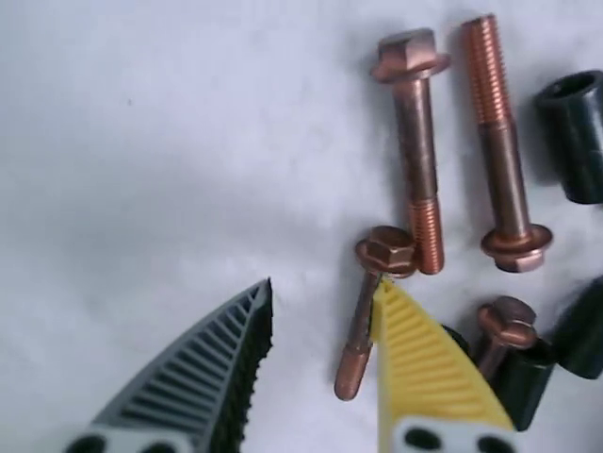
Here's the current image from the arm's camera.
[request] i need the depth for the point at (x=188, y=365)
Roughly is fine.
[reply] Looks like 9 cm.
[request] Checking: how far is the point at (x=228, y=213) from my camera right now? Roughly is fine.
[reply] About 14 cm from the camera.
[request] Checking: how far is the point at (x=216, y=218) from my camera right now? Roughly is fine.
[reply] Looks like 14 cm.
[request] Kindly provide the distance between the point at (x=216, y=218) and the point at (x=105, y=234). Roughly is fine.
[reply] About 4 cm.
[request] From the camera's point of view, which is nearer: the point at (x=73, y=307) or the point at (x=360, y=129)?
[reply] Should be the point at (x=360, y=129).
[request] How far do you reckon the point at (x=73, y=307) is from the point at (x=188, y=365)? Roughly is fine.
[reply] Somewhere around 9 cm.
[request] What's the distance from my viewpoint to the point at (x=496, y=212)? Roughly is fine.
[reply] It's roughly 13 cm from the lens.
[request] How far from the camera would you say the point at (x=105, y=234) is? Roughly is fine.
[reply] 15 cm, roughly.
